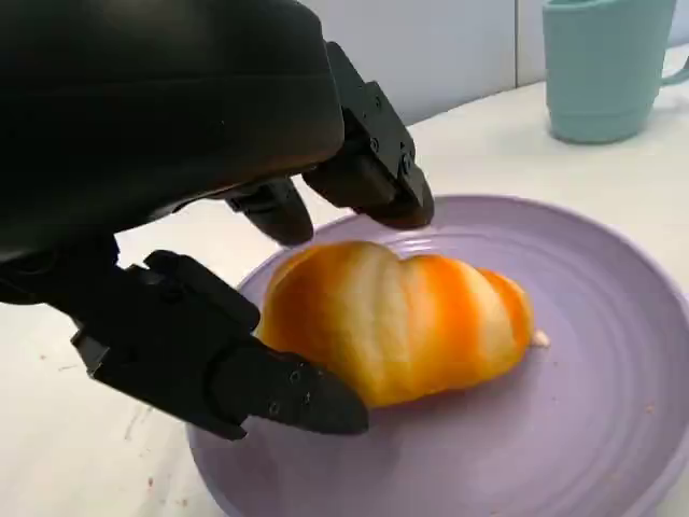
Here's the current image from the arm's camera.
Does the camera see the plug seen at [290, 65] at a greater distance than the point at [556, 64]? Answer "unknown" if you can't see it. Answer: unknown
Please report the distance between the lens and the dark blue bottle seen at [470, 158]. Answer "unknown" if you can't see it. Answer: unknown
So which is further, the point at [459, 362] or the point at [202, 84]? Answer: The point at [459, 362] is further.
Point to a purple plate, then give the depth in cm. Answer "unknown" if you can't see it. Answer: [603, 357], 15.5 centimetres
